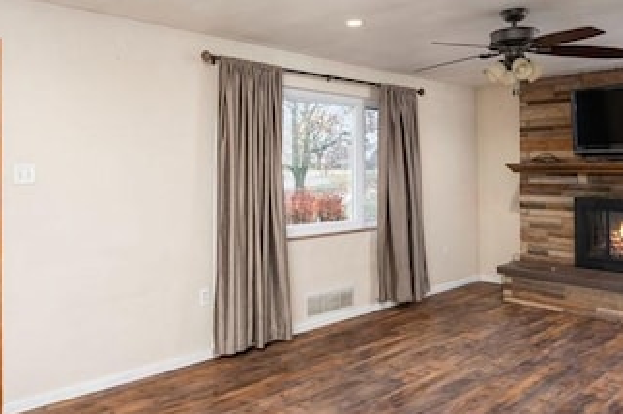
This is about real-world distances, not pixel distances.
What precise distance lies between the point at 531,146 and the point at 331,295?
10.0ft

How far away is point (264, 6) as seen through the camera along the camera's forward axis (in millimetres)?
3374

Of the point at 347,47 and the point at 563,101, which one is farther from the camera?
the point at 563,101

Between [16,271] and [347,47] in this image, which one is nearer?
[16,271]

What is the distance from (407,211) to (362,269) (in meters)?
0.80

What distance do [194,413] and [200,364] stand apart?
0.80 m

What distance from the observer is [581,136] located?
5.89m

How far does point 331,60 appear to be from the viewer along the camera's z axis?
5042mm

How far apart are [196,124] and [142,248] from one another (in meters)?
1.01

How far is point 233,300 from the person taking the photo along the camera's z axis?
424cm

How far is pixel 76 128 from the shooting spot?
11.2ft

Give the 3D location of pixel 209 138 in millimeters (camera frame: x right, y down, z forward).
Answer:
(-803, -549, 4168)

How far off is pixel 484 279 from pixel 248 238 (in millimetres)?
3958

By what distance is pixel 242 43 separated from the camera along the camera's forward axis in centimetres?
429

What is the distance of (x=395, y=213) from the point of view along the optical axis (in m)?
5.60

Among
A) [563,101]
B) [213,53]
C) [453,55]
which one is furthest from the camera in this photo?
[563,101]

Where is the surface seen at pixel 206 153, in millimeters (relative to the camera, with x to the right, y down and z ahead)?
(-829, -426, 4154)

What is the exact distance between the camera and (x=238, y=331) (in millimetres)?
4271

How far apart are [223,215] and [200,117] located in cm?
78

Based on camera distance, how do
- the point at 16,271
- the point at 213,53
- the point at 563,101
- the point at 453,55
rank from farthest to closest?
the point at 563,101
the point at 453,55
the point at 213,53
the point at 16,271

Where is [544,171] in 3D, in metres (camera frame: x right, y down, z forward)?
(2.56, -0.42, 6.13)

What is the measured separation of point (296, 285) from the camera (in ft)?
16.1

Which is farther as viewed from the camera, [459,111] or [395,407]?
[459,111]
